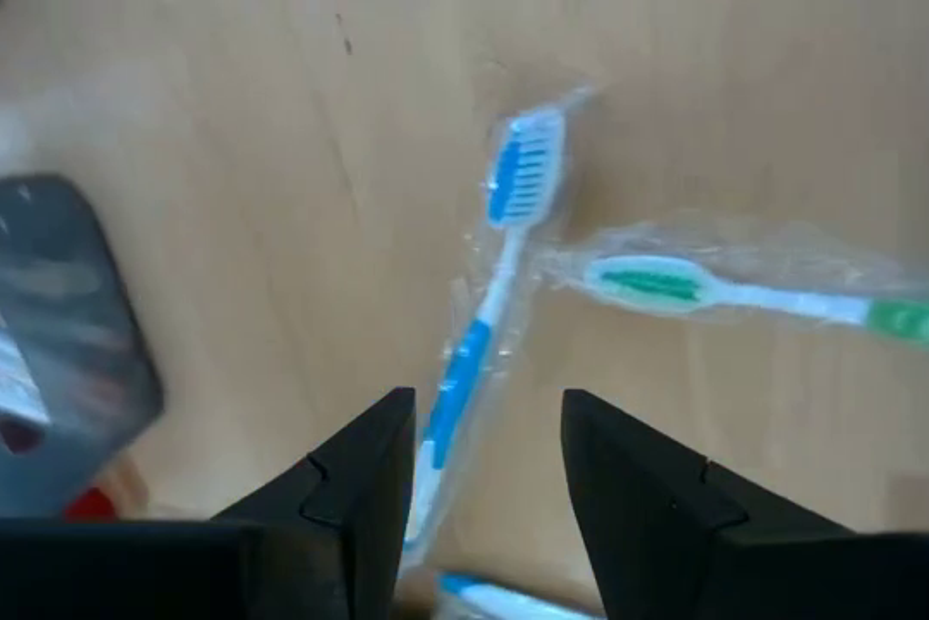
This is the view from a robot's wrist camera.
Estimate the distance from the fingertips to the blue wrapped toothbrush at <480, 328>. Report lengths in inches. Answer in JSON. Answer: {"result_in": 2.7}
